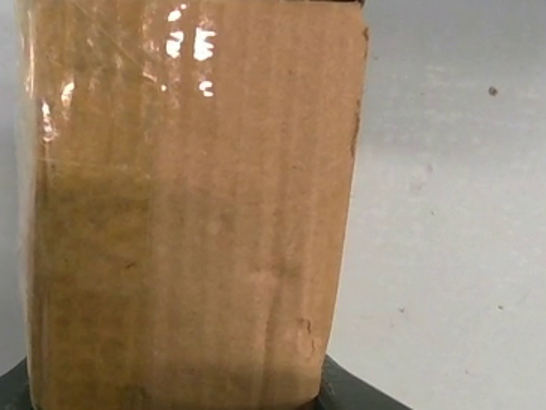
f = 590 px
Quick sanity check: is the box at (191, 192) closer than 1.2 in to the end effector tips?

Nope

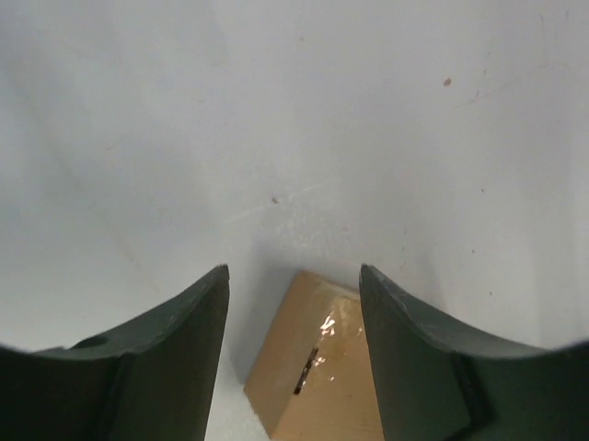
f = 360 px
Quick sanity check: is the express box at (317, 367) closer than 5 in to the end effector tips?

Yep

